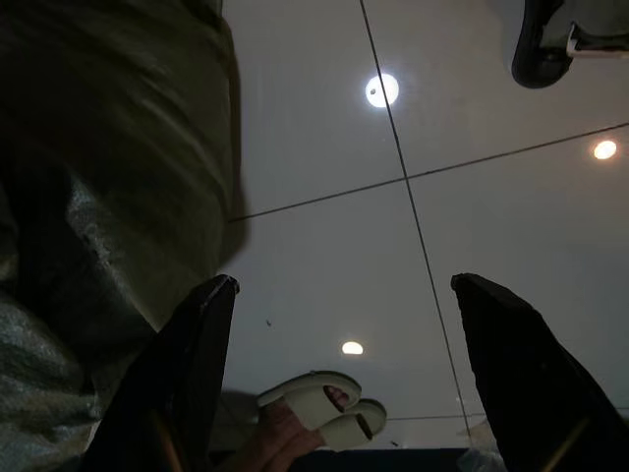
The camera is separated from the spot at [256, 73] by 53.9 cm.
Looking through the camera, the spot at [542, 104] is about 51.4 cm away.
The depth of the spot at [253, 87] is 54.8 cm.
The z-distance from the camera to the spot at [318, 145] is 58.8 cm.
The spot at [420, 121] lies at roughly 55.4 cm from the camera.
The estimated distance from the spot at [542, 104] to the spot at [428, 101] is 14.3 cm.
